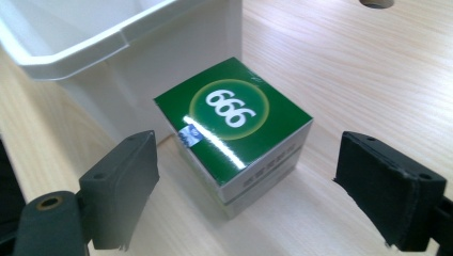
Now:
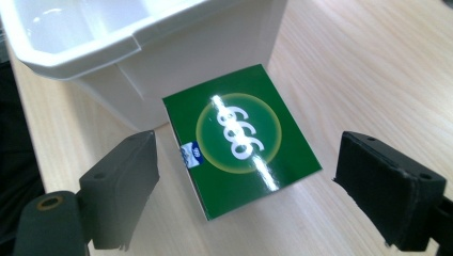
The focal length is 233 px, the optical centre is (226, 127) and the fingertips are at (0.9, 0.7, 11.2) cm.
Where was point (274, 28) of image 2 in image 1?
[237, 29]
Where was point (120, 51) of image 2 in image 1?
[111, 47]
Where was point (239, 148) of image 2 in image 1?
[233, 118]
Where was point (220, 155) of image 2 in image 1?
[217, 128]
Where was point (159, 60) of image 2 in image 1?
[145, 61]
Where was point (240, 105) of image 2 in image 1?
[226, 87]
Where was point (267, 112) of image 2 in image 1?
[250, 88]
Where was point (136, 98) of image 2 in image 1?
[124, 102]
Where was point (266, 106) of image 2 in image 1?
[248, 84]
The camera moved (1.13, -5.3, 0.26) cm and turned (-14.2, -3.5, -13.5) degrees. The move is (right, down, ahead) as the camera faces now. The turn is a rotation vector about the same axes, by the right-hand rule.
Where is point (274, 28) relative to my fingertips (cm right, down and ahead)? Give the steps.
Same point in image 1: (237, 29)
Lens distortion: small
With the camera's turn undone = (237, 29) rotated by (14.2, 3.5, 13.5) degrees = (288, -41)
Shift in y = -41 − 28 = -69 px
Pixels from centre = -41 − 127 = -168 px
Depth = (focal length × move down − pixels from centre × move ahead) / shift = (233 × (-5.3) − (-168) × 0.26) / (-69) = (-1234.9 − (-43.68)) / (-69) = -1191.22 / (-69) = 17.3 cm
Right of the camera = (x − centre x) × depth / focal length = (274 − 226) × 17.3 / 233 = 3.6 cm
Down from the camera = (y − centre y) × depth / focal length = (28 − 127) × 17.3 / 233 = -7.4 cm
Offset = (right, down, depth) − fingertips = (3.6, -7.4, 17.3) − (0.9, 0.7, 11.2) = (2.7, -8.1, 6.1) cm
Between the fingers? no
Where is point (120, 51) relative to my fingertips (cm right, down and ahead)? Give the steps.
Same point in image 1: (111, 47)
Lens distortion: small
With the camera's turn undone = (111, 47) rotated by (14.2, 3.5, 13.5) degrees = (145, -49)
Shift in y = -49 − 51 = -100 px
Pixels from centre = -49 − 127 = -176 px
Depth = (focal length × move down − pixels from centre × move ahead) / shift = (233 × (-5.3) − (-176) × 0.26) / (-100) = (-1234.9 − (-45.76)) / (-100) = -1189.14 / (-100) = 11.9 cm
Right of the camera = (x − centre x) × depth / focal length = (120 − 226) × 11.9 / 233 = -5.4 cm
Down from the camera = (y − centre y) × depth / focal length = (51 − 127) × 11.9 / 233 = -3.9 cm
Offset = (right, down, depth) − fingertips = (-5.4, -3.9, 11.9) − (0.9, 0.7, 11.2) = (-6.3, -4.6, 0.7) cm
Between the fingers? no
